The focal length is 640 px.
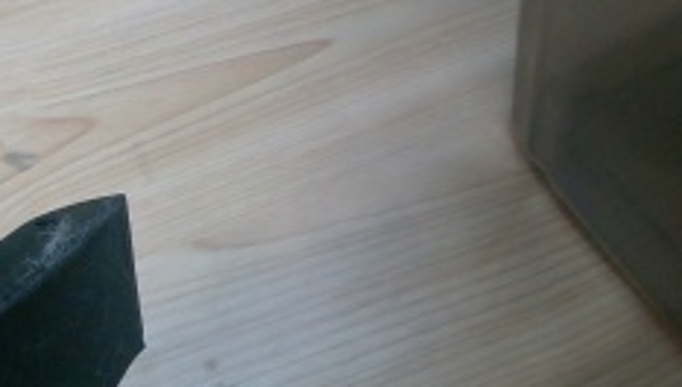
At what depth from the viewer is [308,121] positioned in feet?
0.590

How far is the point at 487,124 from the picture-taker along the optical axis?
6.91 inches

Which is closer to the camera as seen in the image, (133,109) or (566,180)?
(566,180)

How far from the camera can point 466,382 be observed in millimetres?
138

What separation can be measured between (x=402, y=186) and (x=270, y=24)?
7.2 cm

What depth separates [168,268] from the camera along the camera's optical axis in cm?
15.8

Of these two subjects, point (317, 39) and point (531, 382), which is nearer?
point (531, 382)

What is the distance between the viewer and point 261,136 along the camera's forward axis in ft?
0.584

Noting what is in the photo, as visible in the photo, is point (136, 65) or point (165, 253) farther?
point (136, 65)

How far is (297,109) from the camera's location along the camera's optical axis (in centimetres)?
18.2

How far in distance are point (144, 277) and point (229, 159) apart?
1.51 inches

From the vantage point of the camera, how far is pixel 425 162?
170 mm

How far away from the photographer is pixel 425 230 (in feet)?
0.521

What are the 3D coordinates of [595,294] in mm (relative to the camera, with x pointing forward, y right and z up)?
(147, 61, -24)

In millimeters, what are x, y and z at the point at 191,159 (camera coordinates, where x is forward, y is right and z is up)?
(175, -40, 9)

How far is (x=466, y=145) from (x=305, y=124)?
45mm

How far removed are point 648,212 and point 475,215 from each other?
41 millimetres

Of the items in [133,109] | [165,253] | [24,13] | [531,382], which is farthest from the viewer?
[24,13]

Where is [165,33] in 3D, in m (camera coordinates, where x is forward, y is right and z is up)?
(0.202, -0.054, 0.050)

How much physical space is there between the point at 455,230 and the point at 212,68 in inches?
3.47

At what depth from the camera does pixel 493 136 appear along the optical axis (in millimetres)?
173

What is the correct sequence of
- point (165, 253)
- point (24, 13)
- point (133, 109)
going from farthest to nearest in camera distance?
point (24, 13)
point (133, 109)
point (165, 253)

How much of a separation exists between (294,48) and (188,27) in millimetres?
35
